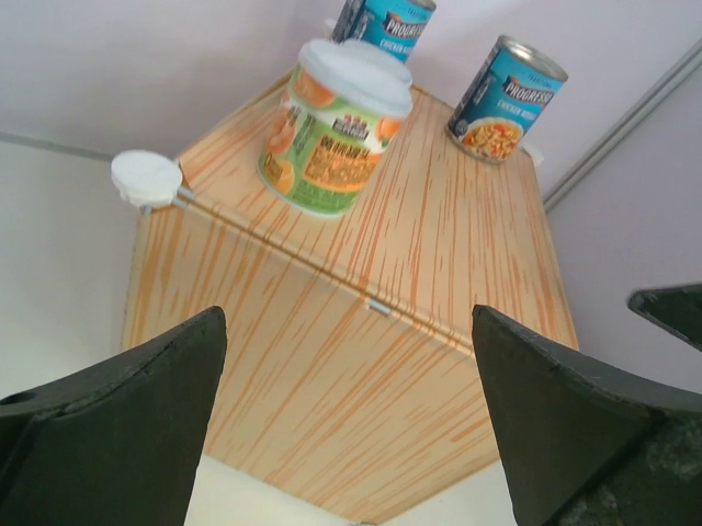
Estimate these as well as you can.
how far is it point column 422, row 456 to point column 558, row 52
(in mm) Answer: approx. 695 millimeters
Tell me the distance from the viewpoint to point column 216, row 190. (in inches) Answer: approx. 10 inches
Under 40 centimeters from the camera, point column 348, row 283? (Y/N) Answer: Y
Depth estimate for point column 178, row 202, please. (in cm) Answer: approx. 24 centimeters
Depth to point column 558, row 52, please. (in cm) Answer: approx. 71 centimeters
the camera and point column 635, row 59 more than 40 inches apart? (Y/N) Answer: N
